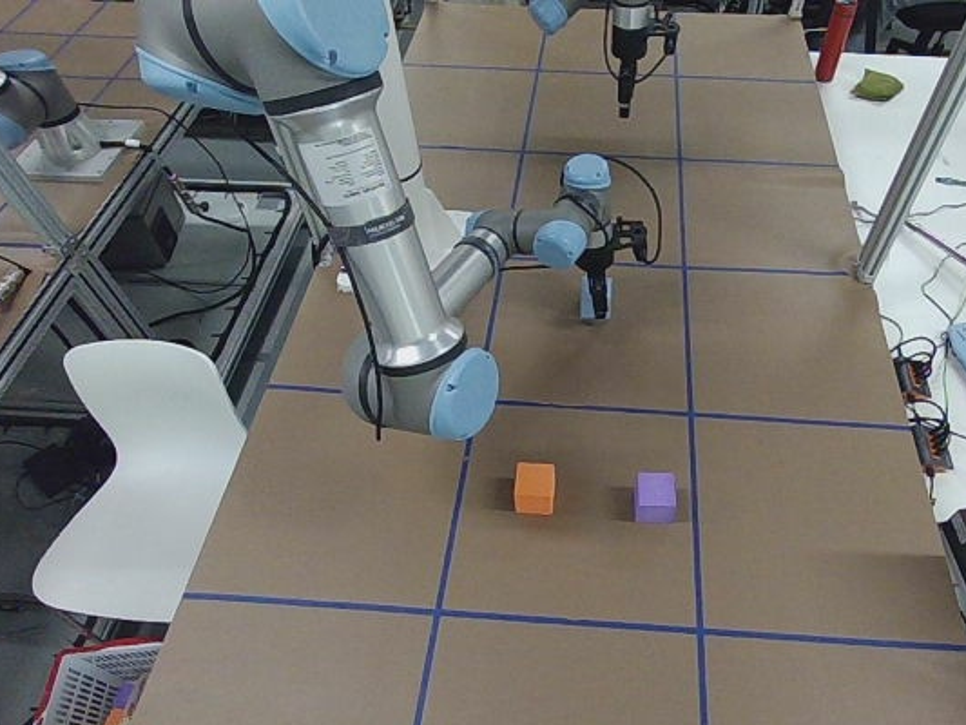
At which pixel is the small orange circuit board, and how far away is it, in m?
(914, 376), 1.375 m
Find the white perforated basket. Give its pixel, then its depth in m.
(93, 687), 1.663 m
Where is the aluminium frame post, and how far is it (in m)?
(936, 140), 1.152 m
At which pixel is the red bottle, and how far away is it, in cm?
(838, 33), 198.7 cm
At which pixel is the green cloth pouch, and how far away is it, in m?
(874, 86), 2.041 m
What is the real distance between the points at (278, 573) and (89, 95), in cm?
165.9
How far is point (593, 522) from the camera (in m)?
1.104
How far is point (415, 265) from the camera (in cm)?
73.3
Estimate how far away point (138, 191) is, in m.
1.708
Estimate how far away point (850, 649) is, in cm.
98.6
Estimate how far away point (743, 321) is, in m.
1.366
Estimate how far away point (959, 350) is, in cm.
142.3
